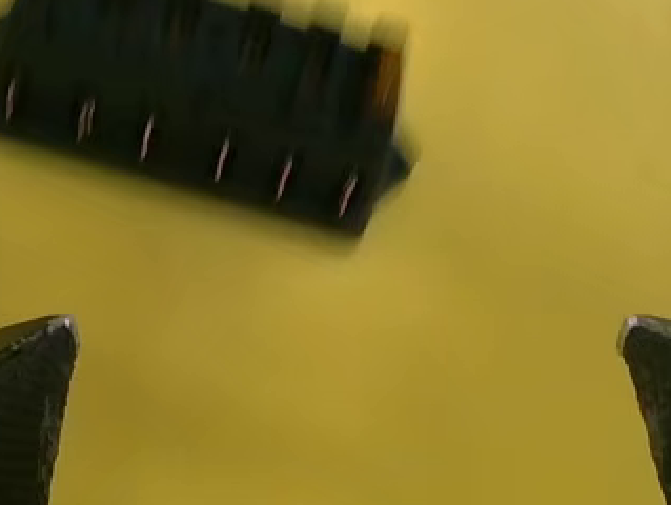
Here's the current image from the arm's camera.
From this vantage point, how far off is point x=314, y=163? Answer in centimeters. 19.2 centimeters
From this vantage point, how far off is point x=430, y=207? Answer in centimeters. 21.5 centimeters
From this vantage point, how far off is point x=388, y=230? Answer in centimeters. 20.7 centimeters
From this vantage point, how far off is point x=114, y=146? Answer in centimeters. 18.6 centimeters
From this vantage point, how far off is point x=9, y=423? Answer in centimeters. 7.6 centimeters
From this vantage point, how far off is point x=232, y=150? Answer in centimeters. 18.7 centimeters
